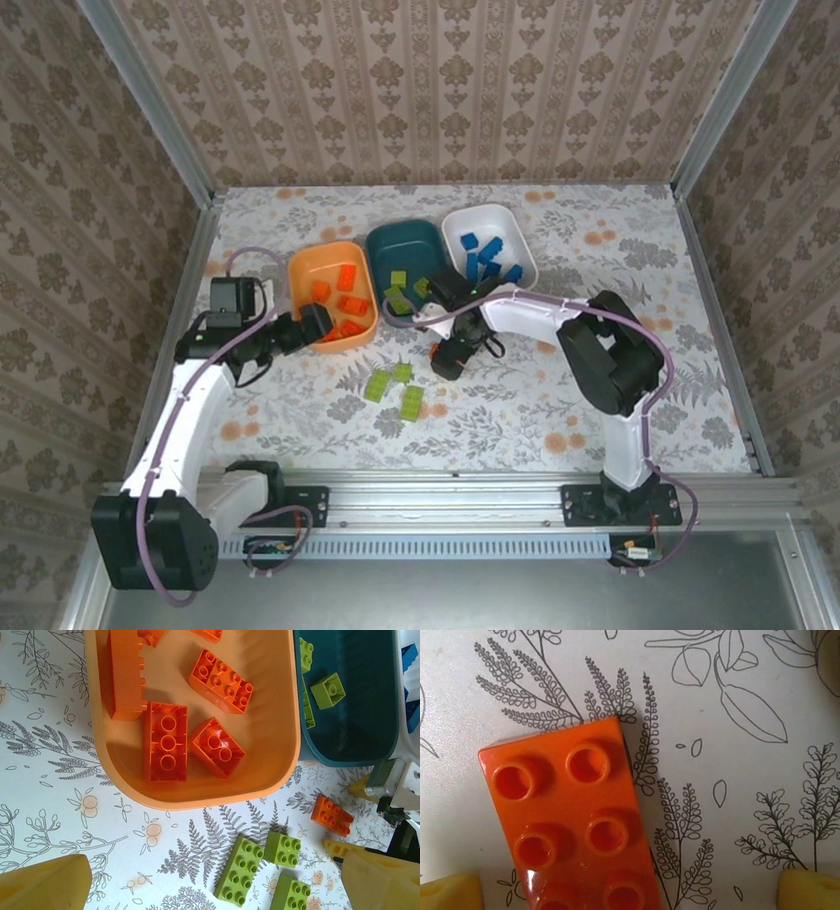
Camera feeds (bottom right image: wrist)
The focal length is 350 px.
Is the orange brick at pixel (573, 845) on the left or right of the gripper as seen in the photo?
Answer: Left
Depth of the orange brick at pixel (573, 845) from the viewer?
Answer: 0.079 meters
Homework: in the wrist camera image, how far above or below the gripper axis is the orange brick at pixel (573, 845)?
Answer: 0.020 meters up
